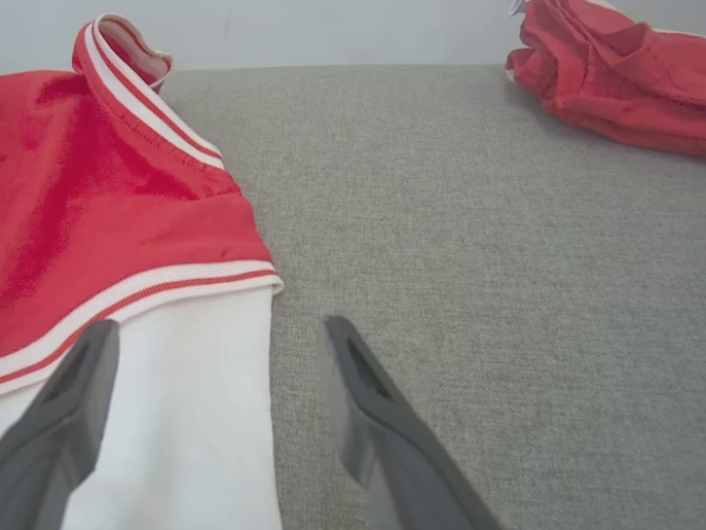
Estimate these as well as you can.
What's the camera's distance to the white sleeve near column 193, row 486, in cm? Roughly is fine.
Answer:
about 13 cm
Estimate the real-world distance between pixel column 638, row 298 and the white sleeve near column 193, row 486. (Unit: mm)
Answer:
about 169 mm
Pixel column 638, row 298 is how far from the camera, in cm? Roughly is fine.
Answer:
about 20 cm
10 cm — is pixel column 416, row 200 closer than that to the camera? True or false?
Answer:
false
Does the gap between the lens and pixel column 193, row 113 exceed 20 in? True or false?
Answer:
false
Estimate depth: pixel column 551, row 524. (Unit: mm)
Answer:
about 135 mm
